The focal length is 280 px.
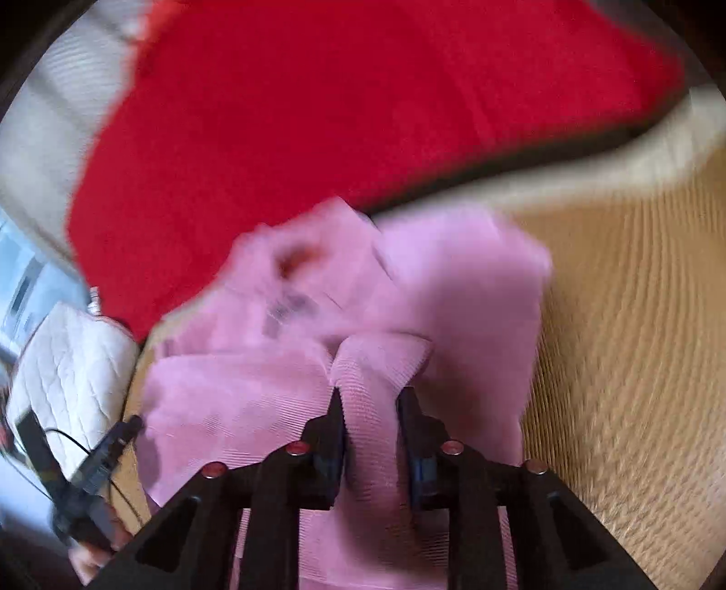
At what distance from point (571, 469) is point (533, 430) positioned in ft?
0.10

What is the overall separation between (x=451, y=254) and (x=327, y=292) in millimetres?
97

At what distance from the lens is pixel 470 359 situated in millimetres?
138

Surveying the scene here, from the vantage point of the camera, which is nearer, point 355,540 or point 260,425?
point 355,540

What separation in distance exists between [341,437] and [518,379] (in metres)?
0.09

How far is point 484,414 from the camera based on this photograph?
11.6 cm

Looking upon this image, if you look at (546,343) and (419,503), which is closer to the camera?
(419,503)

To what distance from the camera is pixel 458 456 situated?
69 millimetres

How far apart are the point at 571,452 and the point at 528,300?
86 mm

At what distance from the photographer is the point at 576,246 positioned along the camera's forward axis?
5.63 inches

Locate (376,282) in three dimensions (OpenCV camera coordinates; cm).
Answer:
(1.0, -0.9, 20.5)

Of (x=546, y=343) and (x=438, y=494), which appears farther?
(x=546, y=343)

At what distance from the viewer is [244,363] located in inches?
8.27

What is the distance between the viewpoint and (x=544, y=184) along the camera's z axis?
0.19m

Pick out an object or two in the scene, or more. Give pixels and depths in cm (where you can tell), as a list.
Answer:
- pink garment (373, 364): 12.3 cm
- mat (637, 318)

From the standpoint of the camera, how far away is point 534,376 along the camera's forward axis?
0.397 feet

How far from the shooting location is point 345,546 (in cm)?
7.5

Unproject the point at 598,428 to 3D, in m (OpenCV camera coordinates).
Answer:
(0.111, 0.059, 0.087)
